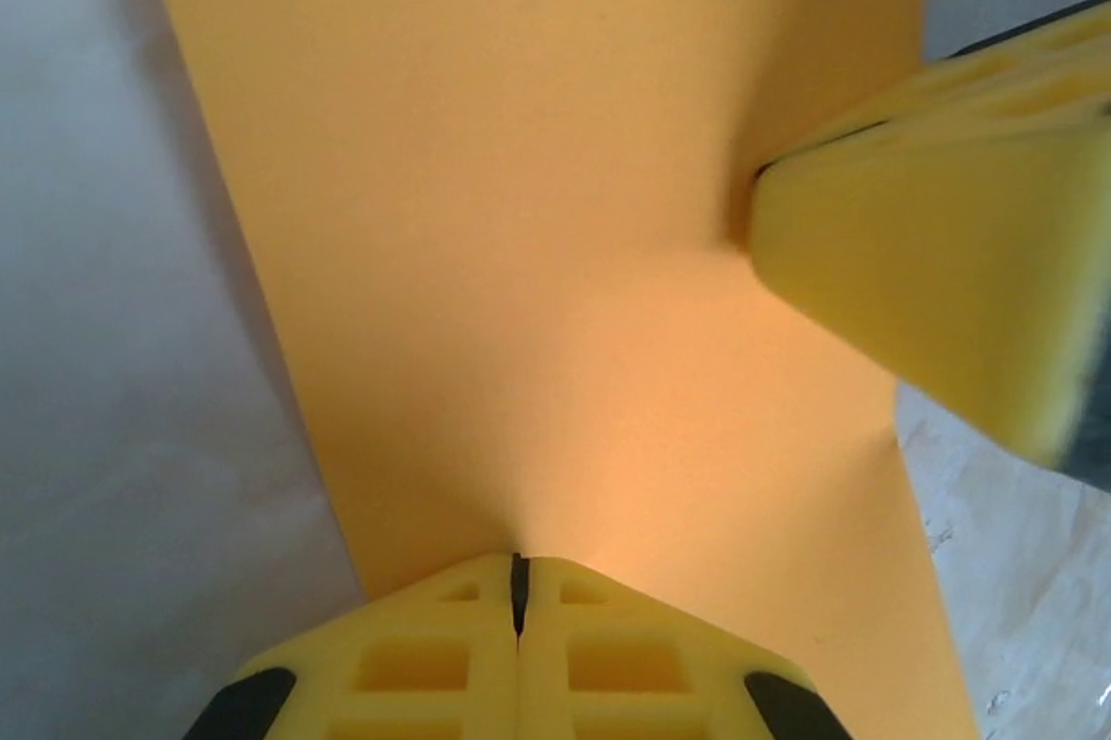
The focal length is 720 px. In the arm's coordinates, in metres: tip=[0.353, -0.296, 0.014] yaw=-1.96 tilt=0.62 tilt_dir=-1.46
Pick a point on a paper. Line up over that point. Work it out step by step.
Paper: at (506, 436)
Spot straight below the gripper: (512, 590)
Offset right in the picture ≈ -0.002 m
Offset up in the picture ≈ 0.022 m
Picture right, in the arm's axes = (cos(yaw), sin(yaw)) = (cos(-1.96), sin(-1.96)) = (-0.379, -0.925)
Picture up, in the arm's axes = (-sin(yaw), cos(yaw)) = (0.925, -0.379)
Move = offset right × picture right + offset up × picture up = -0.002 × (-0.379, -0.925) + 0.022 × (0.925, -0.379) = (0.021, -0.006) m
Goal = tip + move = (0.353, -0.296) + (0.021, -0.006) = (0.374, -0.302) m
Length of the move = √(0.021² + (-0.006)²) = 0.022 m
Lined up before the move (within 0.02 m)? 0.022 ≥ 0.02, so no
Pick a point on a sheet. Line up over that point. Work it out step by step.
Sheet: at (561, 253)
Spot straight below the gripper: (512, 590)
Offset right in the picture ≈ 0.005 m
Offset up in the picture ≈ 0.044 m
Picture right, in the arm's axes = (cos(yaw), sin(yaw)) = (cos(-1.96), sin(-1.96)) = (-0.379, -0.925)
Picture up, in the arm's axes = (-sin(yaw), cos(yaw)) = (0.925, -0.379)
Move = offset right × picture right + offset up × picture up = 0.005 × (-0.379, -0.925) + 0.044 × (0.925, -0.379) = (0.039, -0.021) m
Goal = tip + move = (0.353, -0.296) + (0.039, -0.021) = (0.392, -0.317) m
Length of the move = √(0.039² + (-0.021)²) = 0.044 m
Lined up before the move (within 0.02 m)? 0.044 ≥ 0.02, so no
